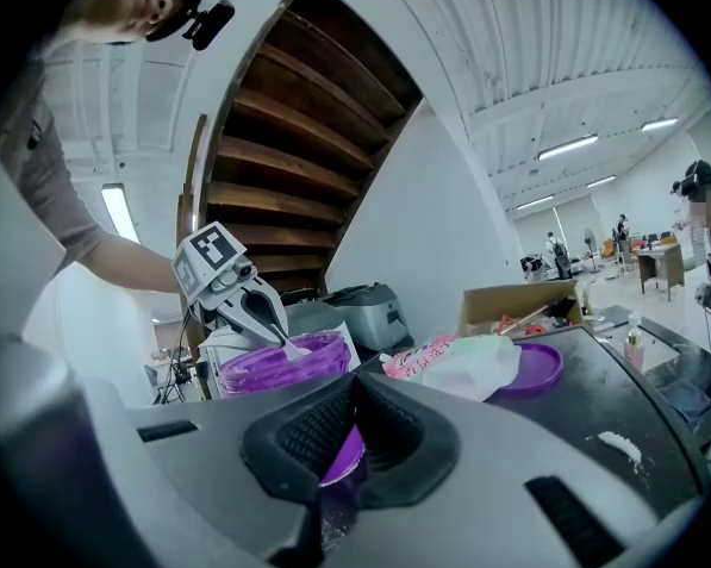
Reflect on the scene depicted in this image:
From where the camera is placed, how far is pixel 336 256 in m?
1.872

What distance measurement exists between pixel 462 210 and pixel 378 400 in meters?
1.428

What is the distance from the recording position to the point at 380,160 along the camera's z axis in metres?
1.393

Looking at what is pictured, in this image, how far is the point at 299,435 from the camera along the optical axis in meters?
0.055

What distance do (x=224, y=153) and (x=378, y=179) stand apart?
120.0 cm

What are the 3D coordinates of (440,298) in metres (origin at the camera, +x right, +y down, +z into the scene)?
(0.649, 0.110, 1.293)

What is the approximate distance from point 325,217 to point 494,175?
3417 millimetres

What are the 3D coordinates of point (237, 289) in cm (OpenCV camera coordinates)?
(-16.9, 0.8, 23.2)

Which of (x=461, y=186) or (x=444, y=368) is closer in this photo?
(x=444, y=368)

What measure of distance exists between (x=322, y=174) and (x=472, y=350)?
1435mm

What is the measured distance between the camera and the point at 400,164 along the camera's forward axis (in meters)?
1.325

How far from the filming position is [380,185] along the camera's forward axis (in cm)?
146.3

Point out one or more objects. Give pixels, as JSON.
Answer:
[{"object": "bowl", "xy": [278, 363]}]

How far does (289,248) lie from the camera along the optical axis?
154.6 cm

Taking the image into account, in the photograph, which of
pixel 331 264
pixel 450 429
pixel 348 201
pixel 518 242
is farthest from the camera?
pixel 518 242

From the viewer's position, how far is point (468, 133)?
4.760 feet

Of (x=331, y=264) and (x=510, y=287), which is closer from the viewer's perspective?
(x=510, y=287)

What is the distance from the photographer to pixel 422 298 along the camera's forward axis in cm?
137.9
